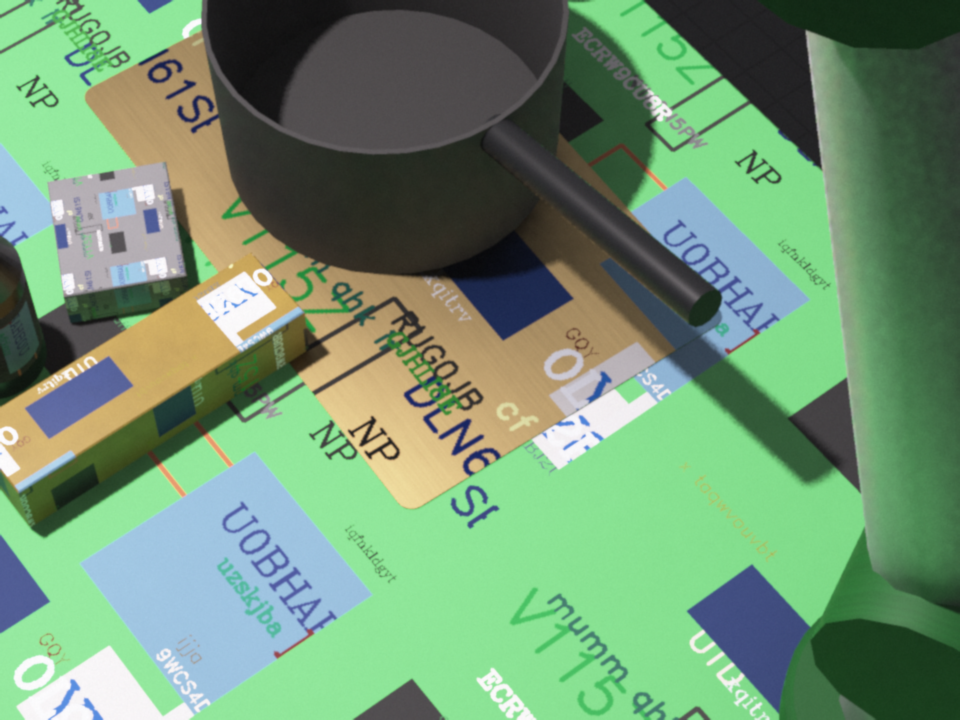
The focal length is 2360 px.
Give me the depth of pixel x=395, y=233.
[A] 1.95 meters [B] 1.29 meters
B
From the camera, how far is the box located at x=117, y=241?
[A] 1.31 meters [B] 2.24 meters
A
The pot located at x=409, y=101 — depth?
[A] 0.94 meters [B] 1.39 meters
B
